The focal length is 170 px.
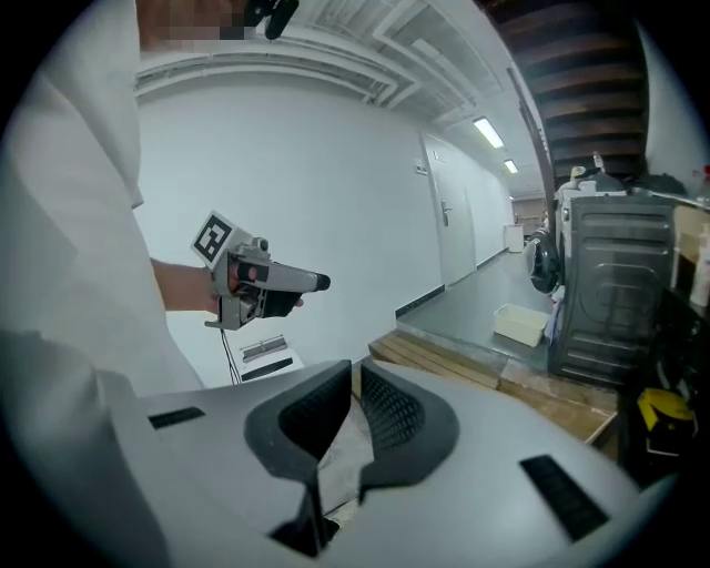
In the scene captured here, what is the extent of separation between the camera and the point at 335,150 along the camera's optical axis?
113.1 cm

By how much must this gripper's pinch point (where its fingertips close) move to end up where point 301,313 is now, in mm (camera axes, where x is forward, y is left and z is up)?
(1012, 361, -164)

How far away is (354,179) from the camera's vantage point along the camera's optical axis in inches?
48.83

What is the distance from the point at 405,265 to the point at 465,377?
3.552 feet

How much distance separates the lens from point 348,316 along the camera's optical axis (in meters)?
1.318

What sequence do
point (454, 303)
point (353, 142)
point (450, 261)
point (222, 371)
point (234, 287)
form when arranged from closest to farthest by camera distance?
point (234, 287), point (222, 371), point (353, 142), point (454, 303), point (450, 261)

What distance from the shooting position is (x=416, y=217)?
1643 mm

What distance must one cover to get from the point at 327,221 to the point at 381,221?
1.633 feet

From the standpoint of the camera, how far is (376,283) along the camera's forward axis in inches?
56.31

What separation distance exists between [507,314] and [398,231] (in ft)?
3.858

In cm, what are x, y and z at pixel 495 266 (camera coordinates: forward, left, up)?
(257.6, -262.5, 28.4)

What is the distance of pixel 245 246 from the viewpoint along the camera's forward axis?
200 millimetres

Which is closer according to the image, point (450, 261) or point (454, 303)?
point (454, 303)

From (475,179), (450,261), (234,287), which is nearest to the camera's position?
(234,287)

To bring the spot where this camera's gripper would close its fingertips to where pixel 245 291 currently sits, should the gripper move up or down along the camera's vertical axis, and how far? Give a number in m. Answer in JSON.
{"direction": "up", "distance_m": 0.040}

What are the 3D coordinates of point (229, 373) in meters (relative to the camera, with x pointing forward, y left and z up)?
(0.890, 0.843, -0.615)

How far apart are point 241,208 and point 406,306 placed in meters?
1.620

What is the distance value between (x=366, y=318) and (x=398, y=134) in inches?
77.62

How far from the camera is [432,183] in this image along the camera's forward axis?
176.1cm

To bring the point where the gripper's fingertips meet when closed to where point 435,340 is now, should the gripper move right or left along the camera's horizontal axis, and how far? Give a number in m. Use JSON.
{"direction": "right", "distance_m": 0.655}

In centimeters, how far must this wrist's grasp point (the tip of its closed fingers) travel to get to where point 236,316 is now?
17.6

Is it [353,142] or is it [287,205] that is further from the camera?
[353,142]

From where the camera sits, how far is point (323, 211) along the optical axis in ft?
3.742

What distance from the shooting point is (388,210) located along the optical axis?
144.2cm

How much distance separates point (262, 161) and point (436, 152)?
220.2cm

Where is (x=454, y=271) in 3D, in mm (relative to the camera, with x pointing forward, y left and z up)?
(2140, -1398, 151)
